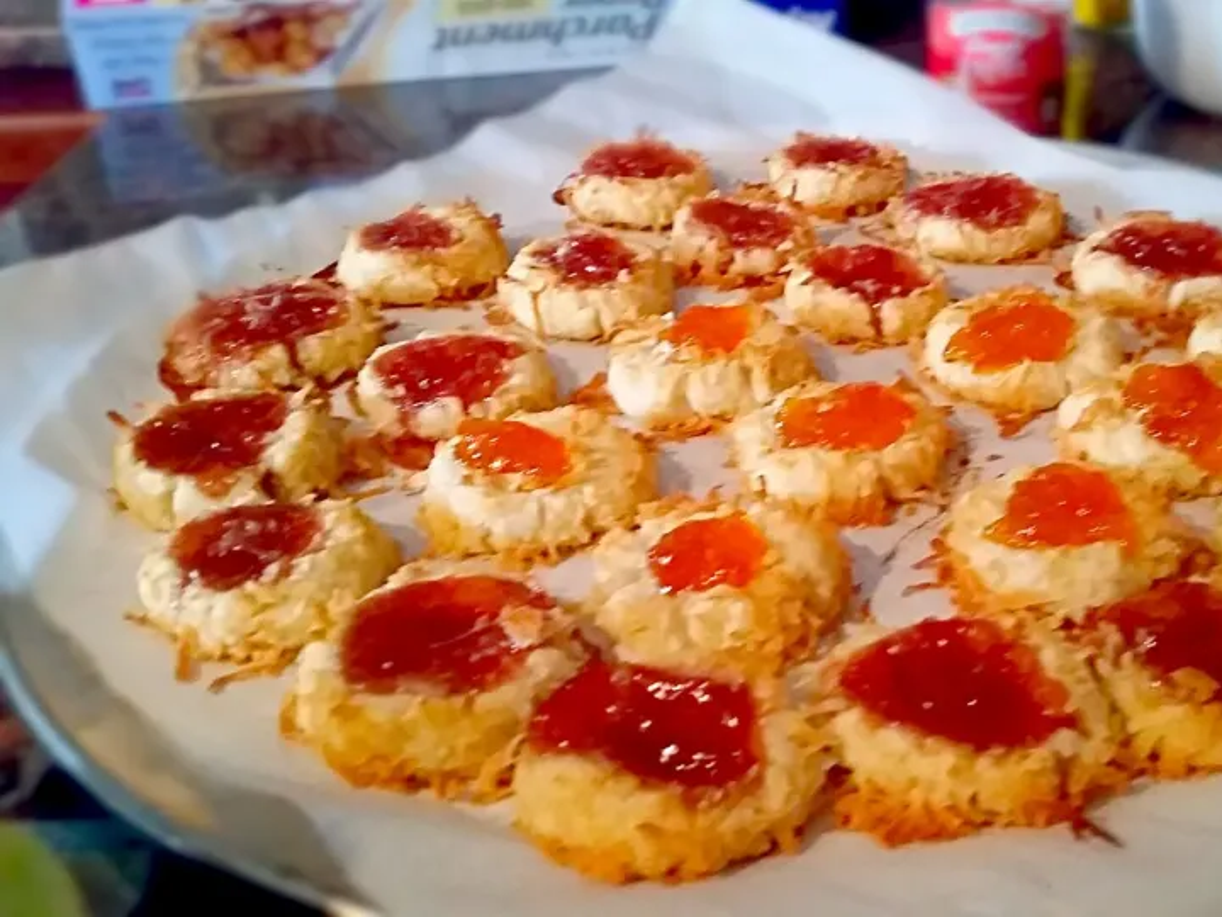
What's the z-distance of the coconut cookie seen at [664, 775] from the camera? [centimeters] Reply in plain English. Roughly 34.7cm.
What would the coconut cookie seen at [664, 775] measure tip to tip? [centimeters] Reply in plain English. It's 4.9cm long.
